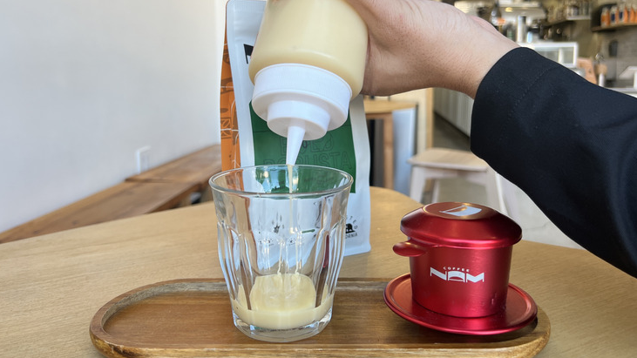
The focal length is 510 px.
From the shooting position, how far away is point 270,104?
399 mm

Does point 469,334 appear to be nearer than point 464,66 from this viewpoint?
Yes

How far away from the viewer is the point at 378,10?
420 mm

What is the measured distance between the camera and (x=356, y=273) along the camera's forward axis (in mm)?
522

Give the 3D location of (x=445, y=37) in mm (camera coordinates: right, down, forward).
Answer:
(110, -122, 439)

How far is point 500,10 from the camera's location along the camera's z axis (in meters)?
5.54

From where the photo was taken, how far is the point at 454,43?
1.43ft

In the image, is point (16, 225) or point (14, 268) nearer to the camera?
point (14, 268)

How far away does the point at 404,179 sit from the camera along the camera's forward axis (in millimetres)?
3019

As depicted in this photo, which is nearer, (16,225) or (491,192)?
(16,225)

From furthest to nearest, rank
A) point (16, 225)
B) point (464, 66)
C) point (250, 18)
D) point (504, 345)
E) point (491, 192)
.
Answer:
point (491, 192) → point (16, 225) → point (250, 18) → point (464, 66) → point (504, 345)

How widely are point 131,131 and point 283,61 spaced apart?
1.34 m

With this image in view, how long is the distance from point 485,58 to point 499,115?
0.19ft

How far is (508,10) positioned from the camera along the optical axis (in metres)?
5.59

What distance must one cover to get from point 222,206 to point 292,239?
0.06m

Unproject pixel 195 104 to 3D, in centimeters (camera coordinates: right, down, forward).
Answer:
(-55, -33, 225)

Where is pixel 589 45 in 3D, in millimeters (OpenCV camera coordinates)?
(3196, -1572, 5993)

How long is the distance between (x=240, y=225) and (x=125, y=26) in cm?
140

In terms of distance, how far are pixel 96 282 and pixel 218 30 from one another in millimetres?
2341

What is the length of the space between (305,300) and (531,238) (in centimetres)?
119

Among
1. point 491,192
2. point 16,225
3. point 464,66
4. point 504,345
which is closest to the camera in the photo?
point 504,345

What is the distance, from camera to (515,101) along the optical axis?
1.28ft

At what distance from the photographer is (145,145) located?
1.73 meters
